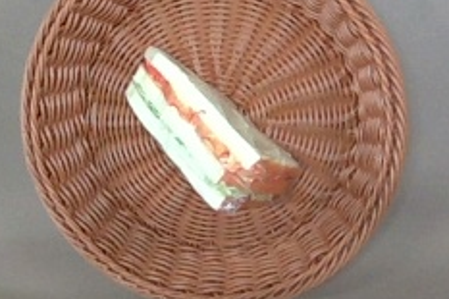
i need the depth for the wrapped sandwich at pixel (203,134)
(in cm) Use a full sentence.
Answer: Relative to the camera, the wrapped sandwich at pixel (203,134) sits at a depth of 52.2cm.
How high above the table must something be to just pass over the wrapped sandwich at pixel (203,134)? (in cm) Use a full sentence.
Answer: The top of the wrapped sandwich at pixel (203,134) is 12.8cm above the table.
